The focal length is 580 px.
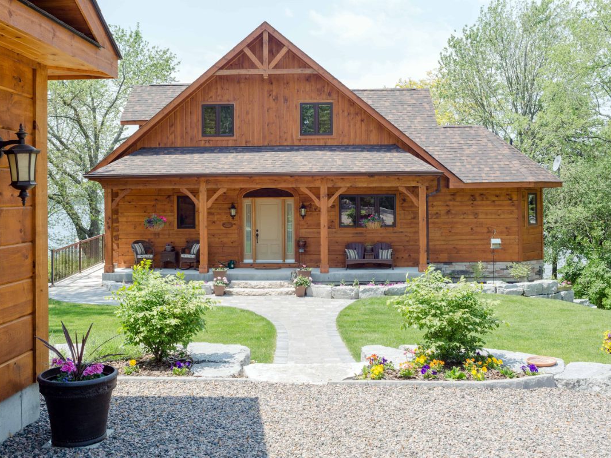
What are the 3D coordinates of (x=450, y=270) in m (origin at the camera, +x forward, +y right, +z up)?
(17.84, 4.49, -1.28)

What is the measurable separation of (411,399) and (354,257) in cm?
1107

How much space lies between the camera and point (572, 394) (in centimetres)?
656

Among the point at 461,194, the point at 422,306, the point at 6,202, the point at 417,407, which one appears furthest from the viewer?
the point at 461,194

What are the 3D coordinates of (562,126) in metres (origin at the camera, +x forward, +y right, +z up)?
(26.48, 11.75, 4.68)

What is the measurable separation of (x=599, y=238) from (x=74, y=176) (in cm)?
2549

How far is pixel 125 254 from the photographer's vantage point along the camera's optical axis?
59.4 feet

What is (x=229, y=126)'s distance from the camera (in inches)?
723

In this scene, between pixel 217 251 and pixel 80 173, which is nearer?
pixel 217 251

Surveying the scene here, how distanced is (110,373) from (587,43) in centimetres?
2779

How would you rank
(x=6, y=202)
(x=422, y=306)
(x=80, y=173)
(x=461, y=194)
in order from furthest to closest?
(x=80, y=173) > (x=461, y=194) > (x=422, y=306) > (x=6, y=202)

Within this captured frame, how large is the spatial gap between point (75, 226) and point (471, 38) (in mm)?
23656

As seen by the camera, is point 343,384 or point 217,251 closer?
point 343,384

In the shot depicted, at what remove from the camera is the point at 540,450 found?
4890 millimetres

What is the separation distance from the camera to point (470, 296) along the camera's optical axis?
7.17 metres

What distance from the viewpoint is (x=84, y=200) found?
31.5 meters

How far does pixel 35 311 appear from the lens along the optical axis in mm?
5367

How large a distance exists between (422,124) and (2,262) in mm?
17414

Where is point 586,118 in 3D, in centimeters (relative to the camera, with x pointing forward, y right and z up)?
(2686, 1307, 512)

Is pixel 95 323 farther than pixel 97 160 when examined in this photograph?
No

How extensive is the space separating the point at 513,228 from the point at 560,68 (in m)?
13.2

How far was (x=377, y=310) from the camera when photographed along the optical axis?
13094 millimetres

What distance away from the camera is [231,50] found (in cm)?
1751
